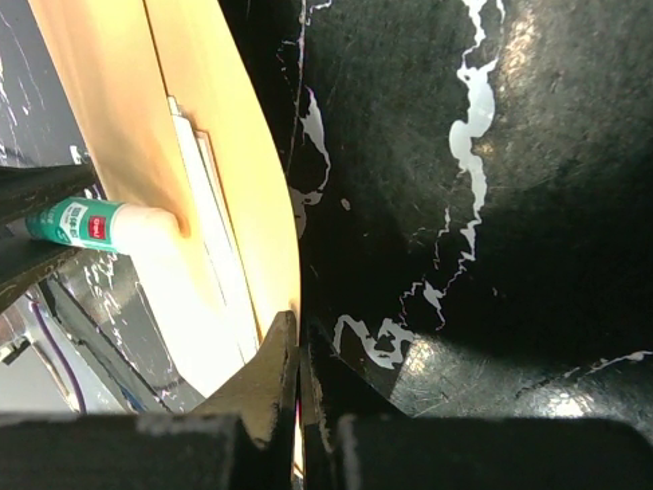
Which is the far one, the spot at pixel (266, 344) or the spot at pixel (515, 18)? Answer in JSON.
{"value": "spot at pixel (266, 344)"}
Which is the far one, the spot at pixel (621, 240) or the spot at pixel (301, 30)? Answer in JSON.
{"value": "spot at pixel (301, 30)"}
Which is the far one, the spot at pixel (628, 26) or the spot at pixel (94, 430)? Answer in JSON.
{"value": "spot at pixel (628, 26)"}
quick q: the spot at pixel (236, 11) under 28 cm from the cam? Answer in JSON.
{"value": true}
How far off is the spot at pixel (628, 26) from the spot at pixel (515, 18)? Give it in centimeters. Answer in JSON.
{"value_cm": 1.5}
